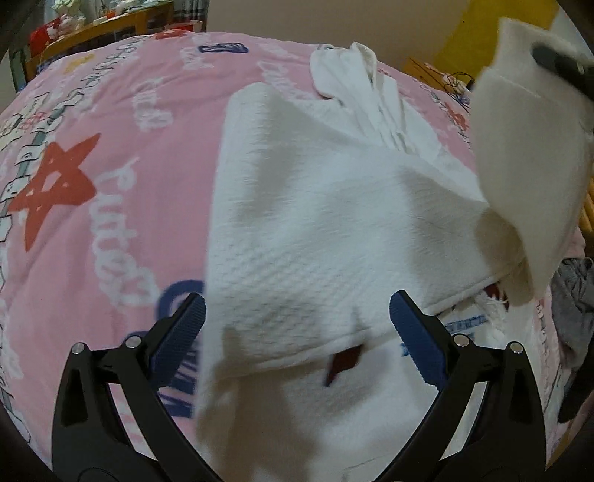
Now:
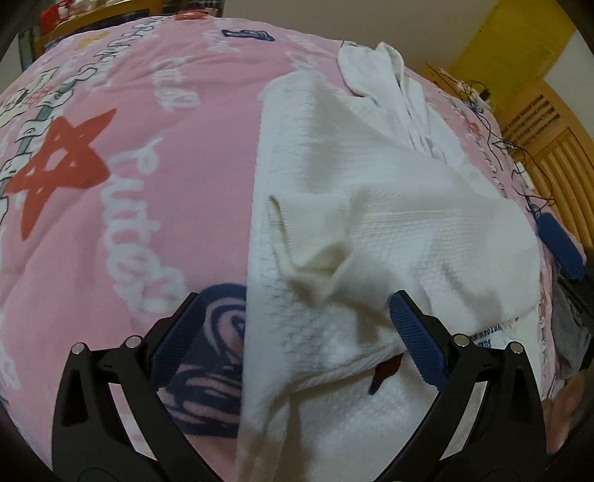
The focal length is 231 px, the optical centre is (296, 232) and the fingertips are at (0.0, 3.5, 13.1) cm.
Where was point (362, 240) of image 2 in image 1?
[314, 237]
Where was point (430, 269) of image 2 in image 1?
[392, 260]
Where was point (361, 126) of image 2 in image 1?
[320, 129]
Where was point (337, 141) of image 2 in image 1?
[292, 145]
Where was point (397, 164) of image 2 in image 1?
[356, 163]
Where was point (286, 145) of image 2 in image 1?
[238, 154]
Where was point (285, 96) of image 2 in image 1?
[240, 109]
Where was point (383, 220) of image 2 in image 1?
[338, 217]
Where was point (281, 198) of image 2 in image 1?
[230, 202]
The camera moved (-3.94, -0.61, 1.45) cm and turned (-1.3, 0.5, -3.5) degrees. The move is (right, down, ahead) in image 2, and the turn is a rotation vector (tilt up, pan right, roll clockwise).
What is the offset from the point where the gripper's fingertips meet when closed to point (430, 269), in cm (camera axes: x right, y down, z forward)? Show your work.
In image 1: (392, 260)
Lens distortion: too large to triangulate
Depth by eye ≈ 17.5 cm
Right of the camera ≈ 11.7 cm
Down from the camera ≈ 3.3 cm
From the fingertips = (right, down, depth) - fingertips = (11.7, 3.3, 17.5) - (0.0, 3.5, 13.1) = (11.7, -0.2, 4.4) cm
Would closing now pinch that exact spot? no
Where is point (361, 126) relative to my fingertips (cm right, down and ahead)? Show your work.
In image 1: (320, 129)
Lens distortion: too large to triangulate
Depth by eye ≈ 22.6 cm
Right of the camera ≈ 7.0 cm
Down from the camera ≈ -11.5 cm
From the fingertips = (right, down, depth) - fingertips = (7.0, -11.5, 22.6) - (0.0, 3.5, 13.1) = (7.0, -15.0, 9.5) cm
Would closing now pinch that exact spot? no
